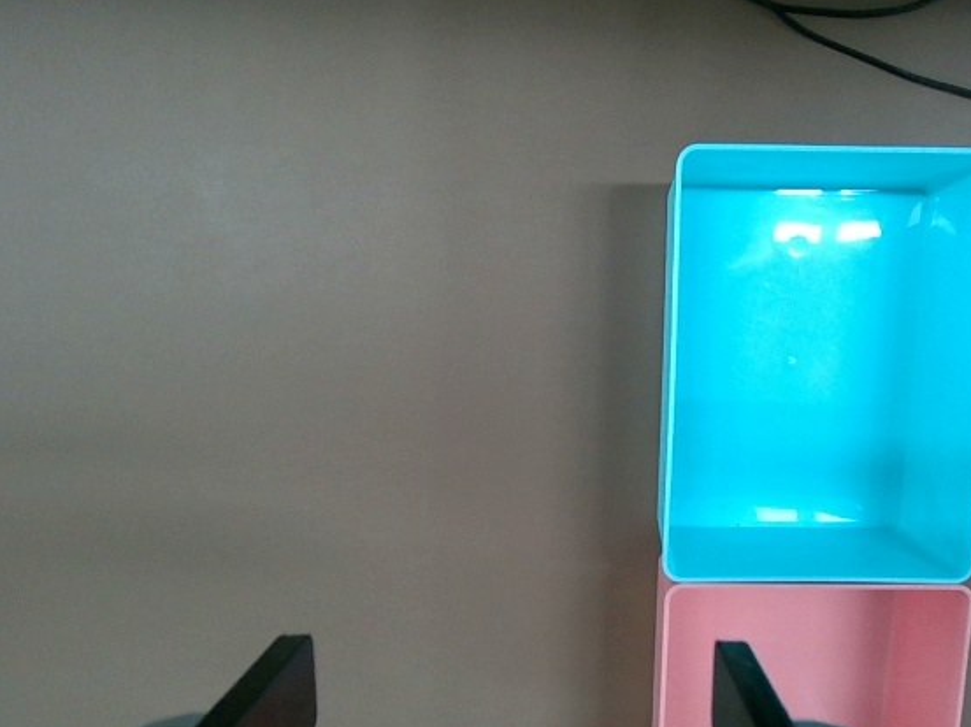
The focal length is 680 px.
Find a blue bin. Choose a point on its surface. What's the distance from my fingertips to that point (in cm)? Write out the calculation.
Where the fingertips would meet: at (519, 655), depth ≈ 16.4 cm
Blue bin: at (834, 274), depth ≈ 58.2 cm
Forward = object depth - fingertip depth = 58.2 - 16.4 = 41.8 cm
Right of the fingertips ≈ 24.3 cm
Down from the fingertips ≈ -17.5 cm
Straight-line distance = √(forward² + right² + down²) = √(41.8² + 24.3² + (-17.5)²) = 51.4 cm
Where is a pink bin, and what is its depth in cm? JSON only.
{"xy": [863, 659], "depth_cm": 63.2}
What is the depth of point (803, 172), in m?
0.518
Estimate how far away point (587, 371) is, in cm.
59.5
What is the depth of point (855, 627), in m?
0.627
